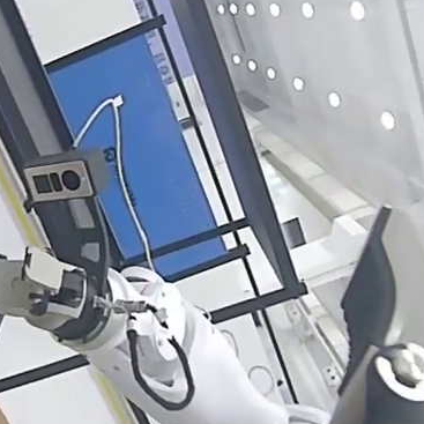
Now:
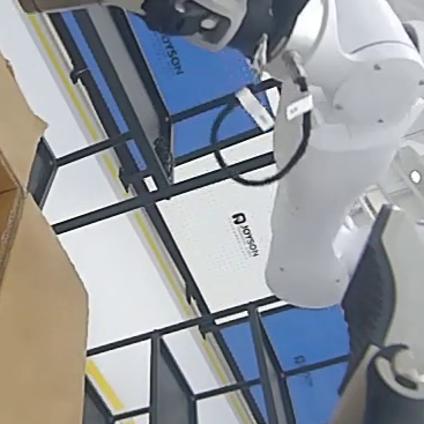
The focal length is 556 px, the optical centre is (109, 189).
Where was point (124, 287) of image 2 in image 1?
out of view
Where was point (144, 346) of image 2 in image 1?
out of view
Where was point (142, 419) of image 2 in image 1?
out of view
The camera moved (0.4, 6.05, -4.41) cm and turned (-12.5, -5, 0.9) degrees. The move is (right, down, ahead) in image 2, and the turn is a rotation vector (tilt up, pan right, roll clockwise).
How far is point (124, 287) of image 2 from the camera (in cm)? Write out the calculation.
Match in image 1: out of view, so can't triangulate
Depth ≈ 303.3 cm
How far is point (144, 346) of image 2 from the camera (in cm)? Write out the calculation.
Match in image 1: out of view, so can't triangulate
Depth ≈ 297.8 cm
